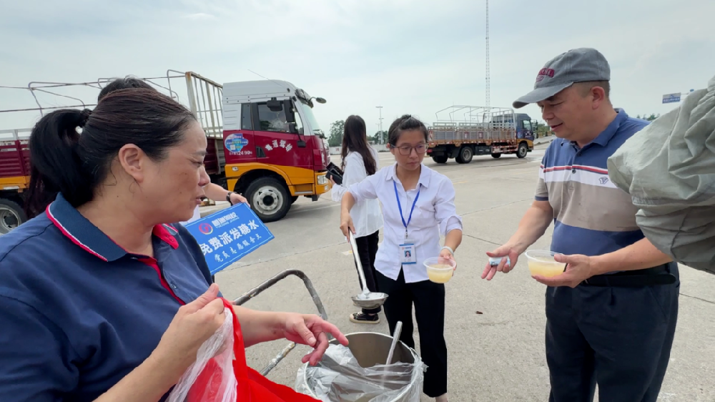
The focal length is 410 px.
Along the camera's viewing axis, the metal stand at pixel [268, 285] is one hundred forty-six centimetres out.
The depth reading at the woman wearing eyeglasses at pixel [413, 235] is one hundred eighty-one centimetres.
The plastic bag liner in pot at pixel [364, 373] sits one hundred thirty-seven centimetres from the camera.
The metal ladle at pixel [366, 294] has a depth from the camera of one hundred seventy-one centimetres.
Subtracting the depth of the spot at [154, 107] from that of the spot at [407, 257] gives eighty-two centimetres.
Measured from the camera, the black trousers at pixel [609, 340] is one hundred thirty-three centimetres away.
